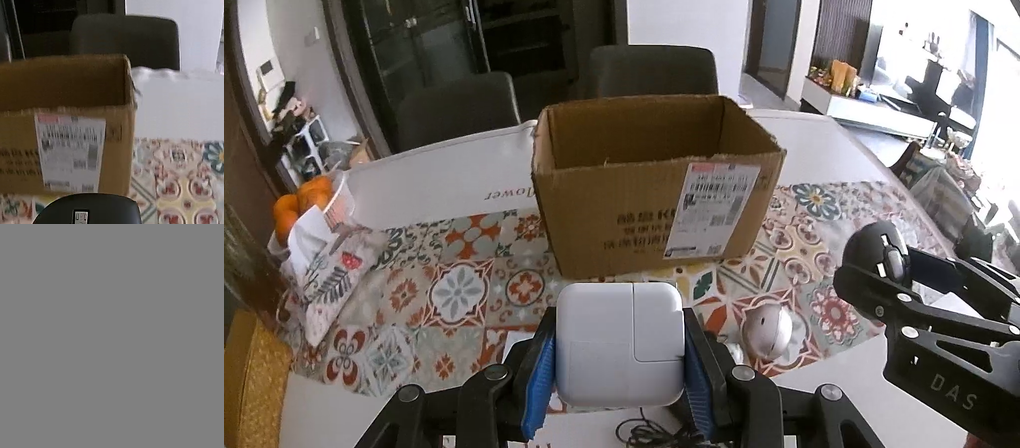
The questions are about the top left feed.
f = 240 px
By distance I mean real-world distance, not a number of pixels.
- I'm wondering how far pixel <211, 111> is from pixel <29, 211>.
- Roughly 42.8 cm.
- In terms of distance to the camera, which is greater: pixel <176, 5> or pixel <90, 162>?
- Pixel <176, 5> is further away.
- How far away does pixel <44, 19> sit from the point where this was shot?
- Pixel <44, 19> sits about 320.8 cm away.
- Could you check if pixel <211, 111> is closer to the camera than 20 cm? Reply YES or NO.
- NO
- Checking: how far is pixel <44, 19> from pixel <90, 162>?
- Looks like 336.4 cm.
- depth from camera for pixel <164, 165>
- Its depth is about 38.8 cm.
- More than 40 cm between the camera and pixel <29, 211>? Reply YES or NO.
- NO
